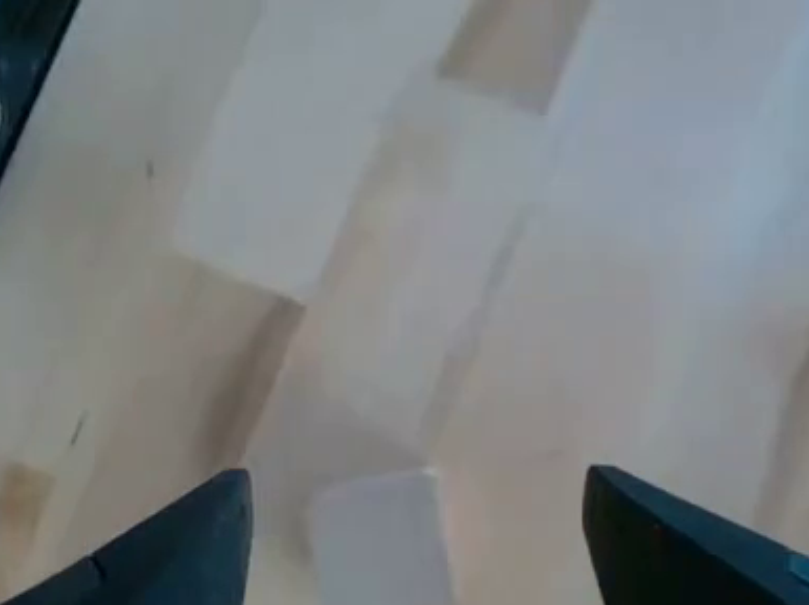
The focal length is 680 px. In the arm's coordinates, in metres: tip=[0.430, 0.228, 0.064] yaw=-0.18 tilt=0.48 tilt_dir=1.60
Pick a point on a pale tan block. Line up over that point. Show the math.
Pale tan block: at (379, 549)
Where the gripper would land: (427, 481)
Gap right in the picture ≈ -0.013 m
Gap up in the picture ≈ -0.018 m
Picture right, in the arm's axes = (cos(yaw), sin(yaw)) = (cos(-0.18), sin(-0.18)) = (0.984, -0.179)
Picture up, in the arm's axes = (-sin(yaw), cos(yaw)) = (0.179, 0.984)
Move = gap right × picture right + gap up × picture up = -0.013 × (0.984, -0.179) + (-0.018) × (0.179, 0.984) = (-0.016, -0.015) m
New position = tip + move = (0.430, 0.228) + (-0.016, -0.015) = (0.414, 0.213) m
Distance to move = √((-0.016)² + (-0.015)²) = 0.022 m
Lined up before the move (within 0.02 m)? 0.022 ≥ 0.02, so no
